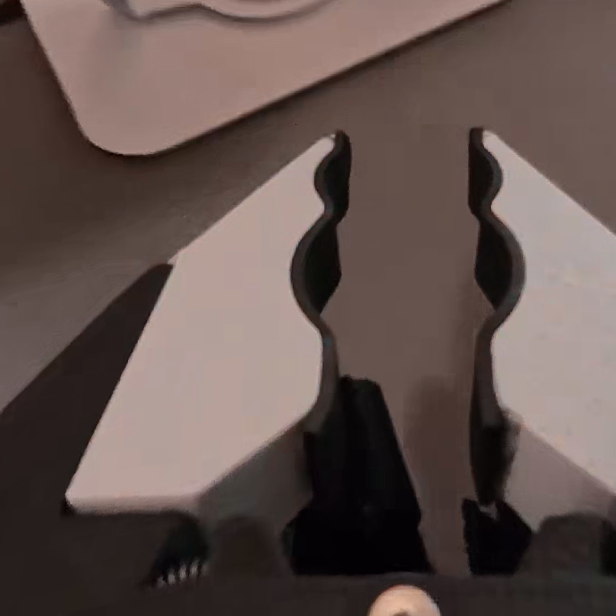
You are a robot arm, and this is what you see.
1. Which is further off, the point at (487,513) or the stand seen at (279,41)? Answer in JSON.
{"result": "stand seen at (279,41)"}
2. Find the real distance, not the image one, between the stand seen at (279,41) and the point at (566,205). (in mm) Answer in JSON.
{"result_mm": 216}
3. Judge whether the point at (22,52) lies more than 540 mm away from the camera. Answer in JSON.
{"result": false}
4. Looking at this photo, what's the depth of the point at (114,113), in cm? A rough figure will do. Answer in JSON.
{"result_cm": 27}
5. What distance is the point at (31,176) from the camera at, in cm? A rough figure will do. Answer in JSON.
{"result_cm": 27}
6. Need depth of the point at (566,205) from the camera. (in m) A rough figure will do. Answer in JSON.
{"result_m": 0.10}
